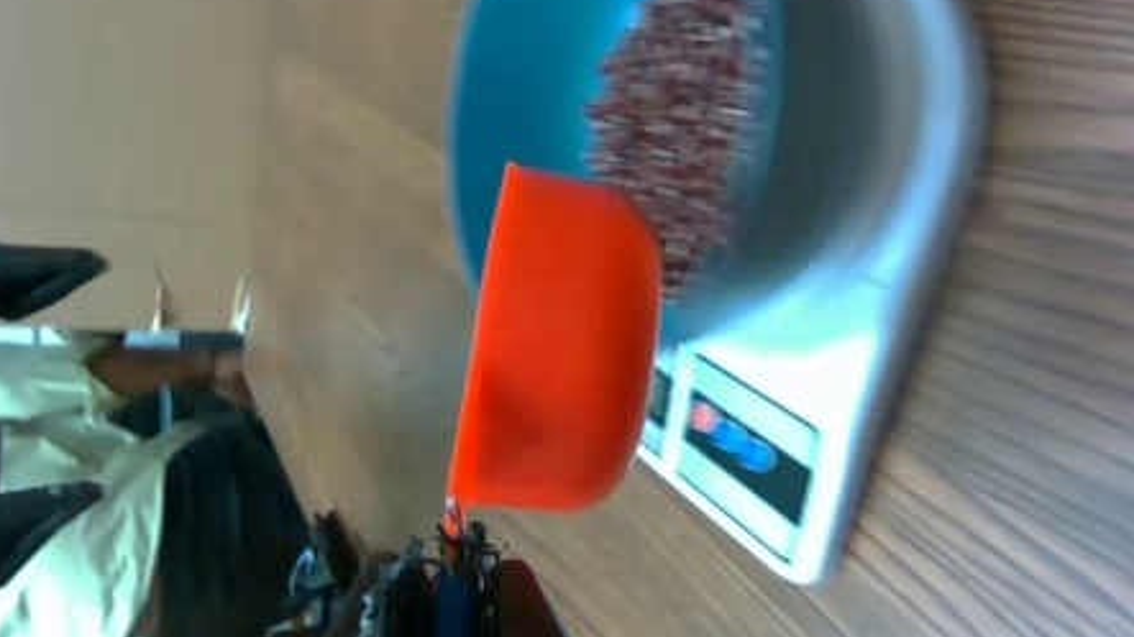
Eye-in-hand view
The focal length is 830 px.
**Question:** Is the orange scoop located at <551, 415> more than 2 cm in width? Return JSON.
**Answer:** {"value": true}

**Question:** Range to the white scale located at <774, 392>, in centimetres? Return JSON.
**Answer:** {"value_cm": 28.7}

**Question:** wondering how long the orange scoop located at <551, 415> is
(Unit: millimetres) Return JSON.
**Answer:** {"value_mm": 58}

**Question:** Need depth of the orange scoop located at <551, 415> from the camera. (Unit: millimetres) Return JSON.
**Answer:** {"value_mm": 136}

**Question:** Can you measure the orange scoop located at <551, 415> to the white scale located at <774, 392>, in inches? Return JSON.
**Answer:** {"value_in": 7.0}

